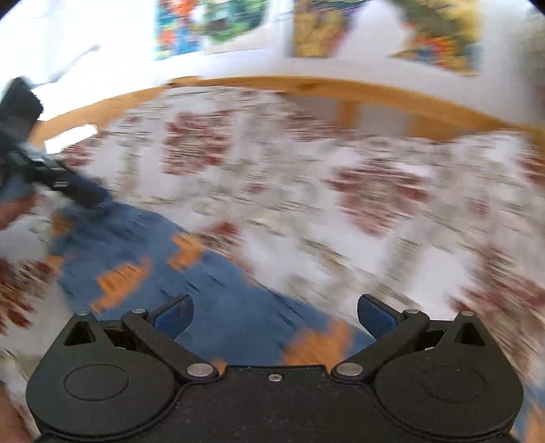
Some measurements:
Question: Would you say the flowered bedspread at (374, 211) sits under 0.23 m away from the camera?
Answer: no

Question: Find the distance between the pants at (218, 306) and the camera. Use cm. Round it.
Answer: 23 cm

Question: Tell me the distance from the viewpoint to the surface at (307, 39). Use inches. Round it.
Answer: 22 in

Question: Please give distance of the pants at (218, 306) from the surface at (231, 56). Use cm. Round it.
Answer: 79 cm

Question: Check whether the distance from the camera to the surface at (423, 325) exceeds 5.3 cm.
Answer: yes

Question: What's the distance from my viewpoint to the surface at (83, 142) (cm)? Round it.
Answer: 40 cm

